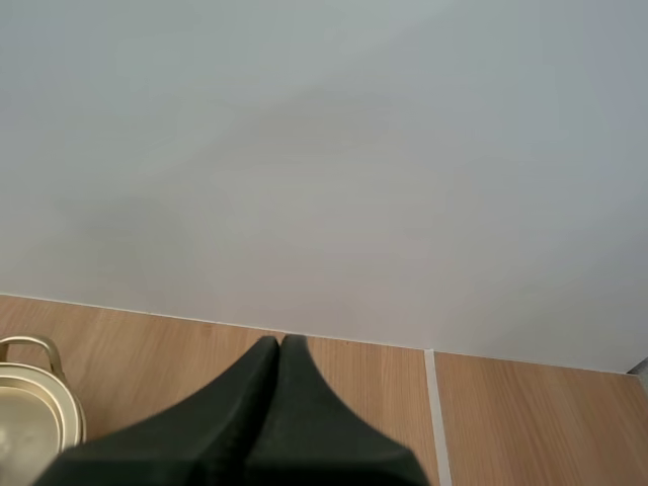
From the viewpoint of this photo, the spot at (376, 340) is 19.3 in away.
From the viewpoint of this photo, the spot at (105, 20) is 10.0 in away.
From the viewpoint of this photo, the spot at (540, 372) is 19.2 in away.
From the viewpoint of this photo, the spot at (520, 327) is 17.7 in away.
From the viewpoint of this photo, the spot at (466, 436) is 16.5 in away.
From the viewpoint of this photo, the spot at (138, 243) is 15.8 in away.
